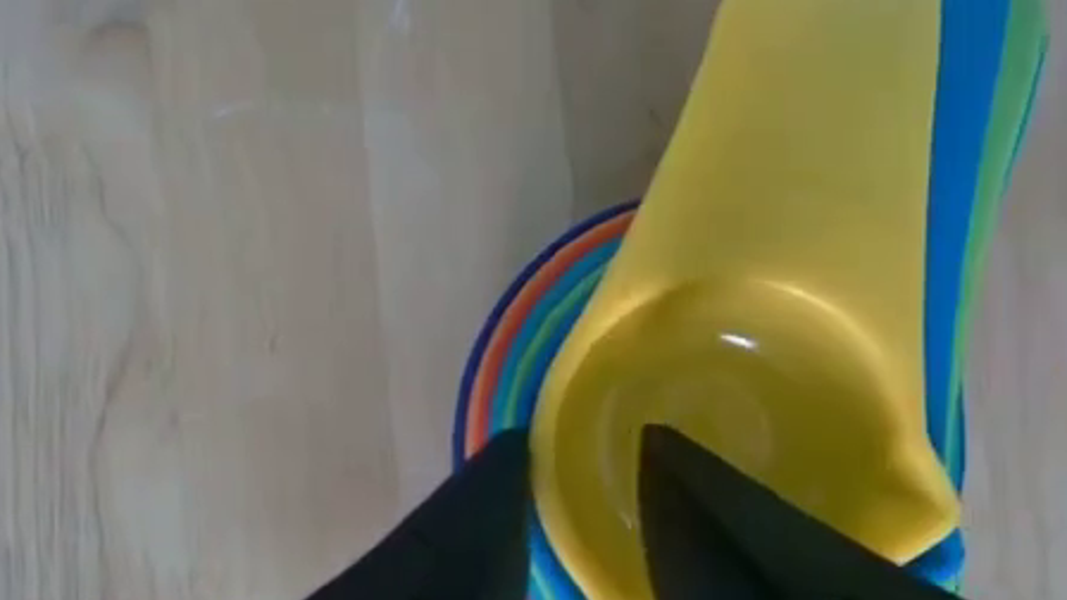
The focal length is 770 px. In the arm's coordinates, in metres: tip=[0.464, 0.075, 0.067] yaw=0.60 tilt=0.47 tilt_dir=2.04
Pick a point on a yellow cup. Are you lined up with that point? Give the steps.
Yellow cup: pixel (801, 353)
Spot straight below the gripper: (591, 469)
Gap right in the image ≈ 0.031 m
Gap up in the image ≈ 0.017 m
Image right, in the arm's axes = (cos(yaw), sin(yaw)) = (cos(0.60), sin(0.60)) = (0.825, 0.565)
Image up, in the arm's axes = (-sin(yaw), cos(yaw)) = (-0.565, 0.825)
Move = gap right × image right + gap up × image up = 0.031 × (0.825, 0.565) + 0.017 × (-0.565, 0.825) = (0.016, 0.032) m
Target = tip + move = (0.464, 0.075) + (0.016, 0.032) = (0.480, 0.107) m
Distance to move = √(0.016² + 0.032²) = 0.036 m
Lined up (within 0.02 m)? 0.036 ≥ 0.02, so no
